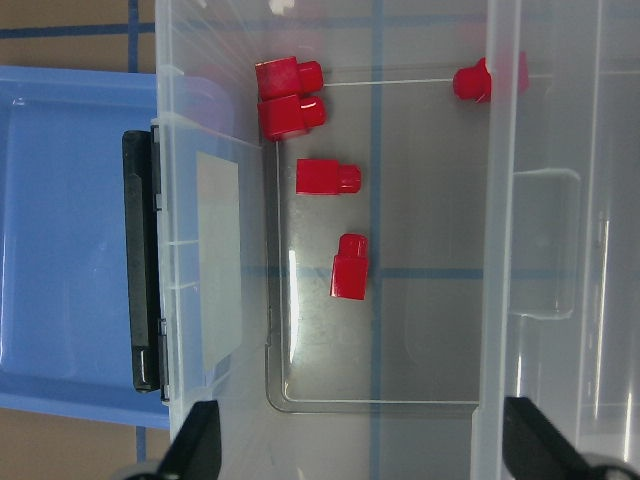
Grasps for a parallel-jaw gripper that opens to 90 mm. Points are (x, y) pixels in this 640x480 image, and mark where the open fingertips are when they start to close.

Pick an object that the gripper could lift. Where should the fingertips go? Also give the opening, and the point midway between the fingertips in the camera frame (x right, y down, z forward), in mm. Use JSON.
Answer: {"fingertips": [[330, 152], [330, 206]], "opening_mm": 50, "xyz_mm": [7, -58, 434]}

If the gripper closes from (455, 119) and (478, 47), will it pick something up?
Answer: Yes

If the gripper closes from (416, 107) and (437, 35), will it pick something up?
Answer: No

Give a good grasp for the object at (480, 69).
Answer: [[444, 69], [496, 111]]

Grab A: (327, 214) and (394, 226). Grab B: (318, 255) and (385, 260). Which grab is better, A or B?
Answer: B

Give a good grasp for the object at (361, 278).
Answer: [[323, 260], [379, 267]]

